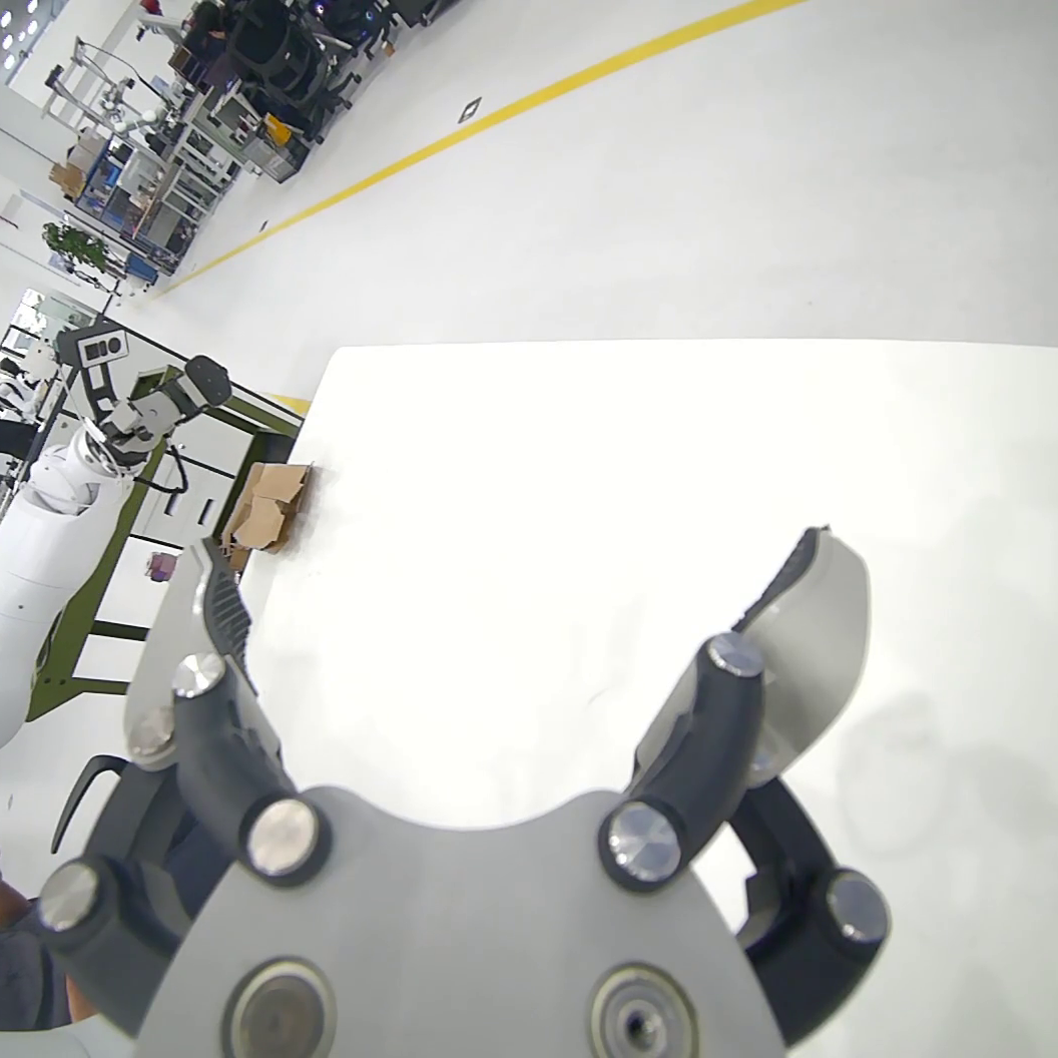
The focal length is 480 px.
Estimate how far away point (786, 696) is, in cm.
7.3
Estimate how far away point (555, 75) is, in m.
1.895
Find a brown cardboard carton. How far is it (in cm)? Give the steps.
Pixel: (265, 512)
Endpoints: (251, 548), (279, 464)
Apparent span = √((279 − 251)² + (548 − 464)²) = 89 px
Physical span ≈ 14.4 cm
Depth = focal length × physical span ÷ apparent span = 480 × 14.4 ÷ 89 = 77.7 cm
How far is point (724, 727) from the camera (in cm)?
6.5
